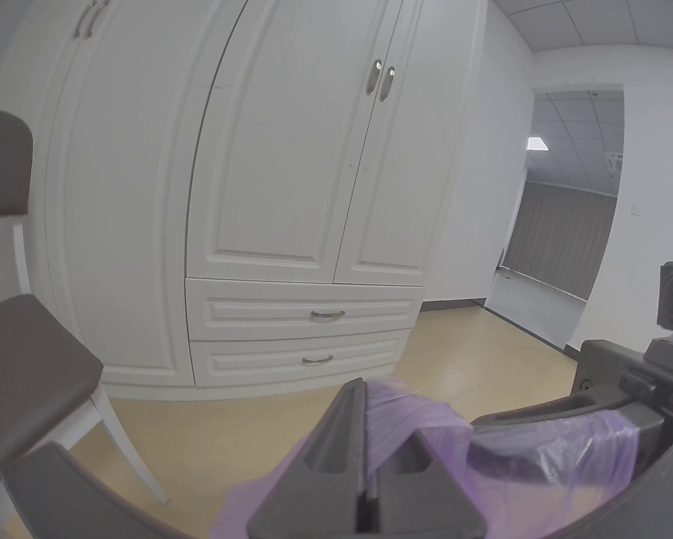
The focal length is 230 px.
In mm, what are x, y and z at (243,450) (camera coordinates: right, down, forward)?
(-276, 510, 529)

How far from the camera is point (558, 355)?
1240 millimetres

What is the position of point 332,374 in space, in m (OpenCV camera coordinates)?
(-0.020, 0.392, 0.817)

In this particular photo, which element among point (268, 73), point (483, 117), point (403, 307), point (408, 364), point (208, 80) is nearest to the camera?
point (208, 80)

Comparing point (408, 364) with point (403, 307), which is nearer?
point (403, 307)

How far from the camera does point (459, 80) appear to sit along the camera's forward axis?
58.4 cm

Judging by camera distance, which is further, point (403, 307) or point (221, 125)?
point (403, 307)

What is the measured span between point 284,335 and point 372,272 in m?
0.34

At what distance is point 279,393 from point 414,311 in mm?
593

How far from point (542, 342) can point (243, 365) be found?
7.228 ft

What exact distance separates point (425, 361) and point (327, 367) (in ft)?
1.97

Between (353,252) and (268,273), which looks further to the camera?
(353,252)

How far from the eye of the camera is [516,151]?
1.61 m

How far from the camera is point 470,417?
73.5cm

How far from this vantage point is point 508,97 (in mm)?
1351

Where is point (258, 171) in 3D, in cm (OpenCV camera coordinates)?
(-18.4, -22.5, 50.0)

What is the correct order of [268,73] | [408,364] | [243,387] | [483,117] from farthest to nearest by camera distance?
[483,117]
[408,364]
[243,387]
[268,73]

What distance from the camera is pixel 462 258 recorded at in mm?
1742

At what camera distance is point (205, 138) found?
428 mm

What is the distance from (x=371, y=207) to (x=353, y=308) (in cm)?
32.3

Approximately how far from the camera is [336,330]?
0.74 meters

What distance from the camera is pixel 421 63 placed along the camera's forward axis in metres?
0.52

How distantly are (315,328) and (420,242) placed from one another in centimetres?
45.8
